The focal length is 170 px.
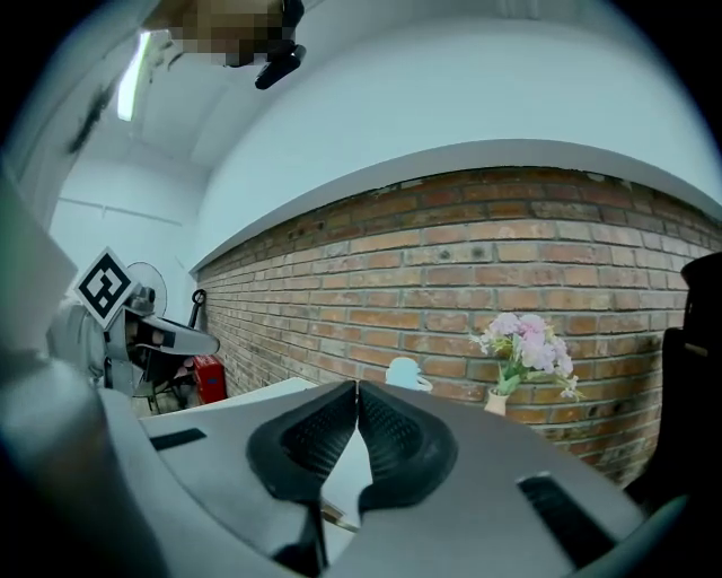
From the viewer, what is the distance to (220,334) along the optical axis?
45.82 inches

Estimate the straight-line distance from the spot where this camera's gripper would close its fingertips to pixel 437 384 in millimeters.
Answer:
400

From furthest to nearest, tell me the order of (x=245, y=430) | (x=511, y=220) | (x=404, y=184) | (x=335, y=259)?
(x=335, y=259), (x=404, y=184), (x=511, y=220), (x=245, y=430)

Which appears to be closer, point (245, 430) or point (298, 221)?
point (245, 430)

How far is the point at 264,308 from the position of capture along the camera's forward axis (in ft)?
2.65

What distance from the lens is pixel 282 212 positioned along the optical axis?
625 mm

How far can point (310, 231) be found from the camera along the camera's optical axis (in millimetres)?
673

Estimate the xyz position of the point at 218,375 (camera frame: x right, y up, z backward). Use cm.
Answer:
(-114.3, -66.0, -105.9)

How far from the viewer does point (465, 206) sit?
0.39m

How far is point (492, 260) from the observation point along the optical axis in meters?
0.35

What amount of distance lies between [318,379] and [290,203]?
0.67m

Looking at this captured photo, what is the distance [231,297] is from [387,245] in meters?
1.17

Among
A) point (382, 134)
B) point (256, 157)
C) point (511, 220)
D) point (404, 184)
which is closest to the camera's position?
point (511, 220)

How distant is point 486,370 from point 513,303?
0.575 ft

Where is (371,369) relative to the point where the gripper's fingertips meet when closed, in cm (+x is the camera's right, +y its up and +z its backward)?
(4.2, -17.8, -38.4)

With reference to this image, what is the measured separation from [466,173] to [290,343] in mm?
879

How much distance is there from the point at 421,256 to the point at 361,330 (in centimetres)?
27.9

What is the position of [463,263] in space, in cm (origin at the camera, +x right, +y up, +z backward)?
(26.1, 7.6, -39.0)

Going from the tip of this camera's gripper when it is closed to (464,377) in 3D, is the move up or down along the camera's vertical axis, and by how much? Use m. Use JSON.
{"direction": "down", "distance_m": 0.158}

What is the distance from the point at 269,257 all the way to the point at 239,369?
0.78 m

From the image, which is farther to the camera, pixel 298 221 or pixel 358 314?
pixel 298 221

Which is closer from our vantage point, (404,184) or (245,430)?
(245,430)

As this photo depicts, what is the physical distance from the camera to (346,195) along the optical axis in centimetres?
53.3

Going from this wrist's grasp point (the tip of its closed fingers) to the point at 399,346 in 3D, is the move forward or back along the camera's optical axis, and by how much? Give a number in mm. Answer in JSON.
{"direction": "forward", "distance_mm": 349}

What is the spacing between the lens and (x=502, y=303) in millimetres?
336

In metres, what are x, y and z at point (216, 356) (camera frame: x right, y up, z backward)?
(-1.308, -0.569, -1.222)

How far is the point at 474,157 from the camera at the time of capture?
0.30 metres
